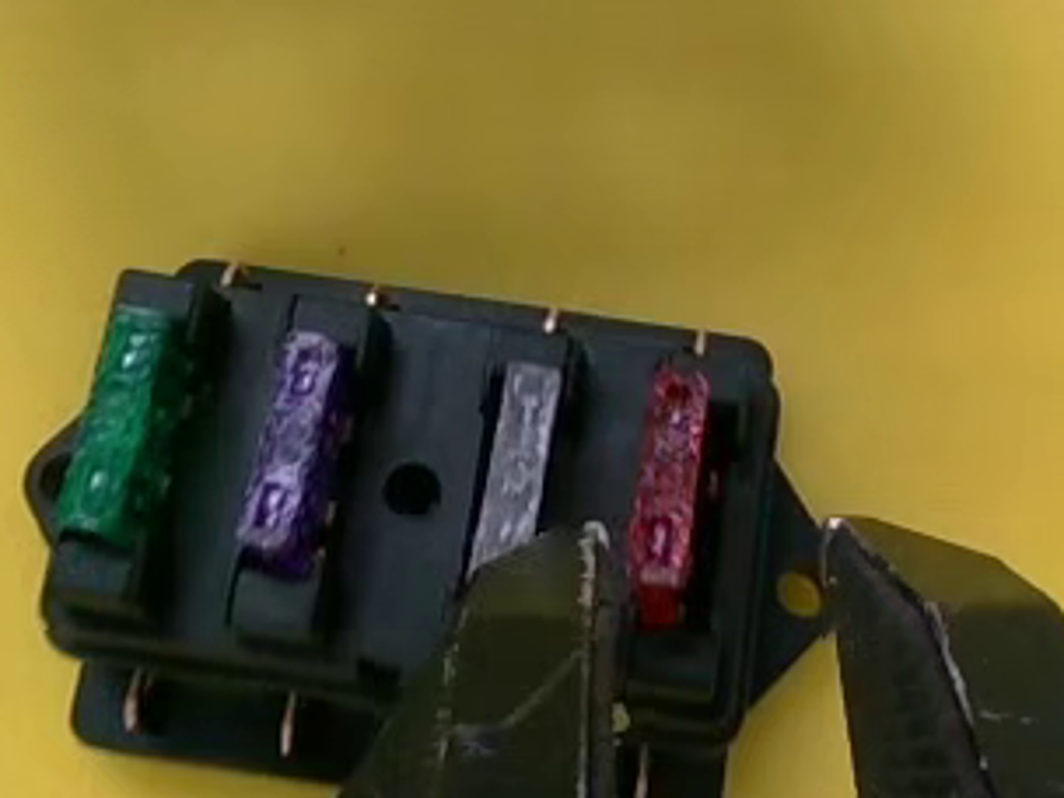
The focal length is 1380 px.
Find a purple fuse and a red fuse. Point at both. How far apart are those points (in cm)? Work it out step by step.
Purple fuse: pixel (306, 425), depth ≈ 12.4 cm
Red fuse: pixel (663, 512), depth ≈ 12.2 cm
Offset in the image plane ≈ 3.3 cm
Depth offset = 12.4 - 12.2 = 0.2 cm
Straight-line distance = √(offset in the image plane² + depth offset²) = √(3.3² + 0.2²) = 3.3 cm
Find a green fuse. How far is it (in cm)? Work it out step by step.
Pixel: (120, 463)
Edges: (99, 540), (163, 314)
Apparent size = √((163 - 99)² + (540 - 314)²) = 235 px
True size ≈ 2.1 cm
Distance = focal length × true size / apparent size = 1380 × 2.1 / 235 = 12.3 cm
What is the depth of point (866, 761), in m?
0.09
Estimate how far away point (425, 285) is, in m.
0.15
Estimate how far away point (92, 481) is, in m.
0.12
